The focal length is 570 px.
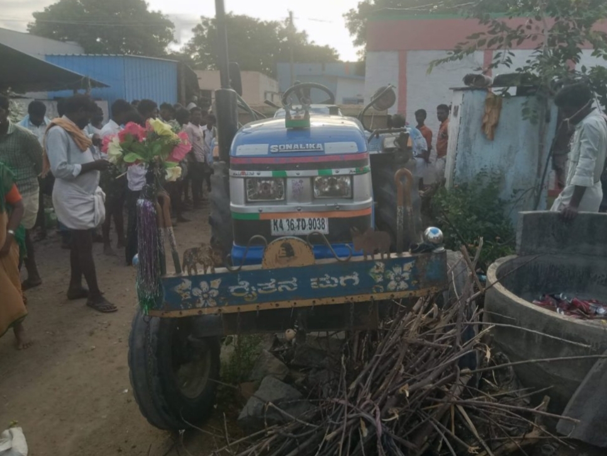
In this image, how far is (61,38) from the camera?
39.7m

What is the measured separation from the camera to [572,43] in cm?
724

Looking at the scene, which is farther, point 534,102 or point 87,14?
point 87,14

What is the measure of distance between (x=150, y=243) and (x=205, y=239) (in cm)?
543

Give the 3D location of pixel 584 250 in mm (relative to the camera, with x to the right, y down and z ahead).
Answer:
(2396, 196, 4844)

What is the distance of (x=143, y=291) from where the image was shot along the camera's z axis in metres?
3.02

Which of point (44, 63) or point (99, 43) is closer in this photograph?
point (44, 63)

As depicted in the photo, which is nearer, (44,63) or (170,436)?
(170,436)

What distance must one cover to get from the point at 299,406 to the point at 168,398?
0.78 m

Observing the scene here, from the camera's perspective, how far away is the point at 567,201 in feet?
15.8

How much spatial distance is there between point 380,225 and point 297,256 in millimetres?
2334

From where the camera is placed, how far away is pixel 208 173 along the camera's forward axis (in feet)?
36.2

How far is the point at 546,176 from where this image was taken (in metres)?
7.47

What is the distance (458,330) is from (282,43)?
49953 millimetres

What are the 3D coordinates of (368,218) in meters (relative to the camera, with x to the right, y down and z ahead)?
(0.48, -0.07, 4.21)

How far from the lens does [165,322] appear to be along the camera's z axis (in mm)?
3384

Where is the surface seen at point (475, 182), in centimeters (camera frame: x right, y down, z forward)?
(226, -59, 748)

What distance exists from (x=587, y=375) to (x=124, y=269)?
17.7 ft

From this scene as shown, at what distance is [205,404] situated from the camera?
12.3 ft

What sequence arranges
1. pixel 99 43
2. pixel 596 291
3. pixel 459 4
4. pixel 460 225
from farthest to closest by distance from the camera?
pixel 99 43 → pixel 459 4 → pixel 460 225 → pixel 596 291

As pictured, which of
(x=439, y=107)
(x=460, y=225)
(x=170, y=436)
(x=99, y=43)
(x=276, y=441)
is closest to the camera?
(x=276, y=441)

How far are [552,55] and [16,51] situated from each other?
7.65 metres

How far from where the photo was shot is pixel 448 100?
15.7m
